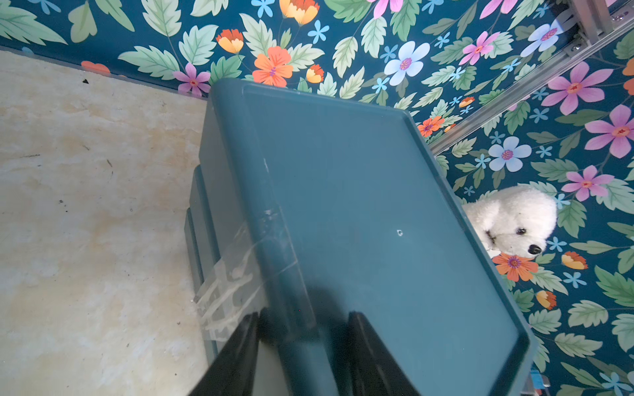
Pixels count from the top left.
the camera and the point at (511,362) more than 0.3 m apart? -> No
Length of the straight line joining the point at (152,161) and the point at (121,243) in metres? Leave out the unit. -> 0.107
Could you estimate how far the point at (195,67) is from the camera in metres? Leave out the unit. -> 0.363
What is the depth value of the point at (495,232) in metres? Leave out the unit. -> 0.442
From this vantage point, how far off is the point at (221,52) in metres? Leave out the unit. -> 0.356
